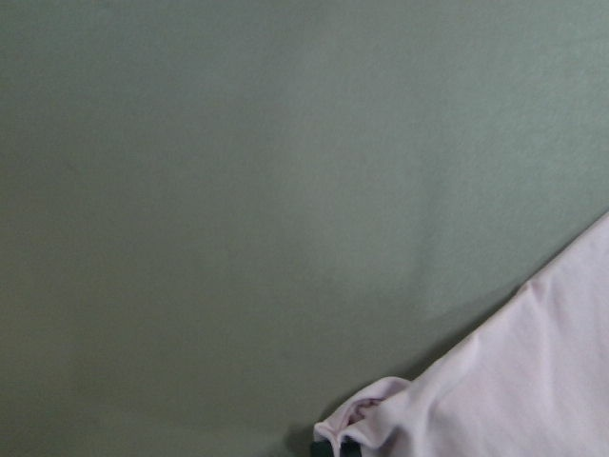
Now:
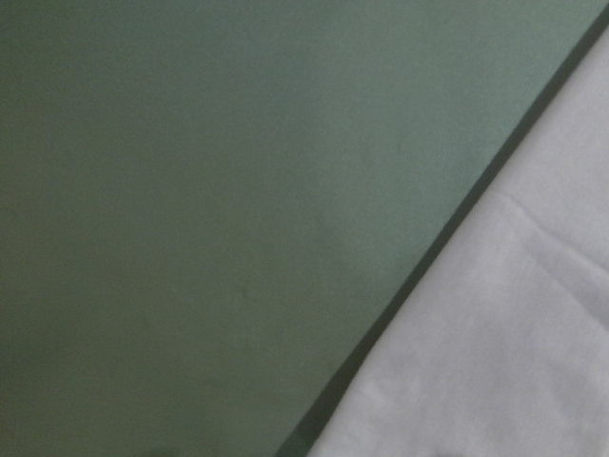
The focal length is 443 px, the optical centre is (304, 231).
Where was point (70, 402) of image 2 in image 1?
out of view
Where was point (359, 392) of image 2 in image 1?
out of view
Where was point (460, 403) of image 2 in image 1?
out of view
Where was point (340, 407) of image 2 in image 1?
out of view
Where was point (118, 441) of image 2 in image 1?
out of view
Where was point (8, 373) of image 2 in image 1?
out of view
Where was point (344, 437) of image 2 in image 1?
out of view
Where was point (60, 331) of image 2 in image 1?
out of view
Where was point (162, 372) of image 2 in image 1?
out of view
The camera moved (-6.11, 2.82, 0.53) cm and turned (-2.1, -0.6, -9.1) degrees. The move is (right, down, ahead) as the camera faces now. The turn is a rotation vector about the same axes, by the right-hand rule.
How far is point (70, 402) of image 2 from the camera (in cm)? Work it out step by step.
Same point in image 1: out of view, so can't triangulate
Estimated depth: about 15.6 cm
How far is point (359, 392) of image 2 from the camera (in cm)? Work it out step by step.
Same point in image 1: out of view, so can't triangulate
Estimated depth: about 16.0 cm
